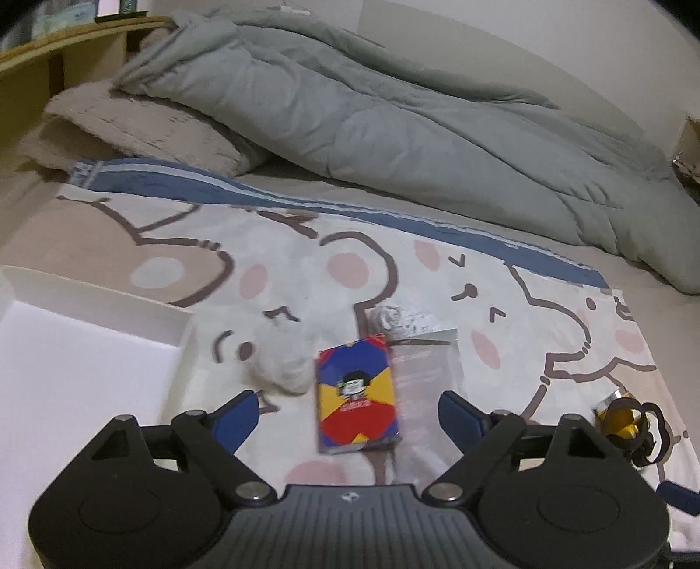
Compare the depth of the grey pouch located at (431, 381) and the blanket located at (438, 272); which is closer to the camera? The grey pouch is in front.
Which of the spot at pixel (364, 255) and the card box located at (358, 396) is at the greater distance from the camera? Looks like the spot at pixel (364, 255).
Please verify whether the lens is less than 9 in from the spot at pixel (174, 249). No
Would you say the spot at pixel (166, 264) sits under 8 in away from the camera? No
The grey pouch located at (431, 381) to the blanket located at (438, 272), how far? approx 6.6 in
